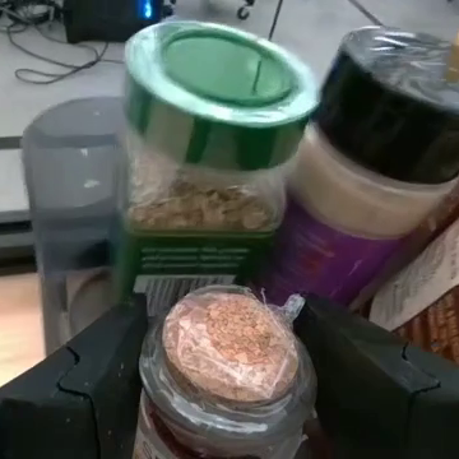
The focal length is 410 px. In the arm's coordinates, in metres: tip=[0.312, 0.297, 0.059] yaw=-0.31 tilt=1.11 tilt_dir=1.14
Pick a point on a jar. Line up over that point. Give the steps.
Jar: pixel (219, 89)
Where the gripper would land: (217, 305)
Gap right in the image ≈ -0.014 m
Gap up in the image ≈ 0.018 m
Image right, in the arm's axes = (cos(yaw), sin(yaw)) = (cos(-0.31), sin(-0.31)) = (0.952, -0.305)
Image up, in the arm's axes = (-sin(yaw), cos(yaw)) = (0.305, 0.952)
Move = gap right × image right + gap up × image up = -0.014 × (0.952, -0.305) + 0.018 × (0.305, 0.952) = (-0.008, 0.021) m
Goal = tip + move = (0.312, 0.297) + (-0.008, 0.021) = (0.304, 0.318) m
Distance to move = √((-0.008)² + 0.021²) = 0.022 m
Lined up to begin with (within 0.02 m)? 0.022 ≥ 0.02, so no
